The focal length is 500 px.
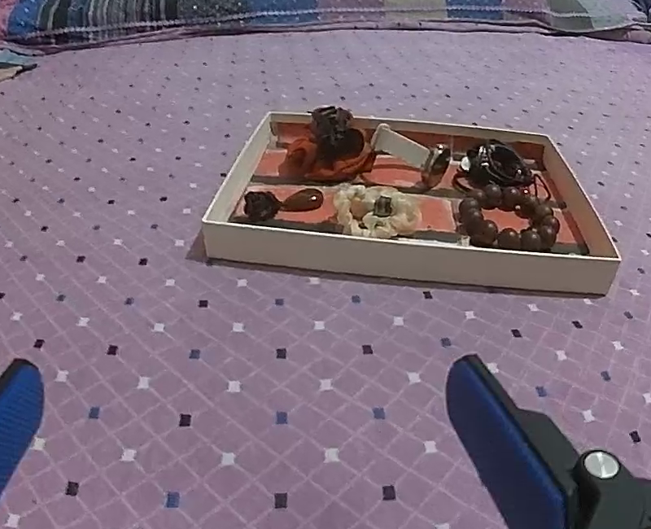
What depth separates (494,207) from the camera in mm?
460

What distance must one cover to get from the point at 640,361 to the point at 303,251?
26.5cm

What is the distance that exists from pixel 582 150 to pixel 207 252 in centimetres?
49.1

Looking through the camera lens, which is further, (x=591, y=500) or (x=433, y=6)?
(x=433, y=6)

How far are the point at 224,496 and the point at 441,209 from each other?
0.319m

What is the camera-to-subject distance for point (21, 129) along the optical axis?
1.955 feet

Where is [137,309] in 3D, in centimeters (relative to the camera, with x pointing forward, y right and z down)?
(33.2, -13.0, 3.3)

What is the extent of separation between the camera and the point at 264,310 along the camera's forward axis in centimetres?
34.3

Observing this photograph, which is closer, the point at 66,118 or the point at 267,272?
the point at 267,272

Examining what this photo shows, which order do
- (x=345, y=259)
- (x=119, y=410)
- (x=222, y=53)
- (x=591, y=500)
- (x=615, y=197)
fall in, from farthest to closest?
(x=222, y=53) → (x=615, y=197) → (x=345, y=259) → (x=119, y=410) → (x=591, y=500)

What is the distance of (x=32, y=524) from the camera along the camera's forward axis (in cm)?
19.6

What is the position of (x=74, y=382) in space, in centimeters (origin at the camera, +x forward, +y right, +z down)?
(27.2, -14.9, 7.6)

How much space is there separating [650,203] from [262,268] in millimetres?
437

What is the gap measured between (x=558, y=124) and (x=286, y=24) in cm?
67.5

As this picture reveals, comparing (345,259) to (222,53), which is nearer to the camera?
(345,259)

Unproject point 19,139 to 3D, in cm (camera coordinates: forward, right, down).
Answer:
(57.0, -40.8, -16.4)

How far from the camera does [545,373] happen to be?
30.0cm

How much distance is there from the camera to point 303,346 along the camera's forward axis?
317mm

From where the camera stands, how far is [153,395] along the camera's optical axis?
0.898ft

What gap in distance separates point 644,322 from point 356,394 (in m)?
0.237

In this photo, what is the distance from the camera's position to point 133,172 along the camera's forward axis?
506 millimetres

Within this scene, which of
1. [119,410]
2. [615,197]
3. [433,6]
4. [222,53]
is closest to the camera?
[119,410]

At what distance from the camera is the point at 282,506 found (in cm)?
22.7
